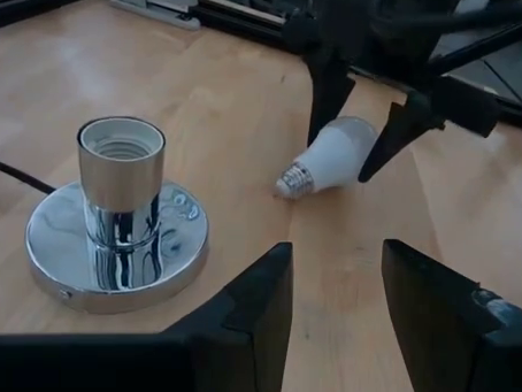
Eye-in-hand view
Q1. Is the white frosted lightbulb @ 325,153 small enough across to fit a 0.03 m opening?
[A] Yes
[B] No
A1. B

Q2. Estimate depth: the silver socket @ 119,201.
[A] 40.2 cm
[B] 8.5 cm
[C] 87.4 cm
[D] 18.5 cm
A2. D

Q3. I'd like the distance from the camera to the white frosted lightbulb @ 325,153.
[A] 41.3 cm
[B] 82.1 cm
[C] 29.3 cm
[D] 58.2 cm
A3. C

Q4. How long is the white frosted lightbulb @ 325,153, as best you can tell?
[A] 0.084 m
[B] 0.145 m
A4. A

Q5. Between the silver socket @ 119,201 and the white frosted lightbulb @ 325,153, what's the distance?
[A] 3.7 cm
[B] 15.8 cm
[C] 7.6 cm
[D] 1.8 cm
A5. B

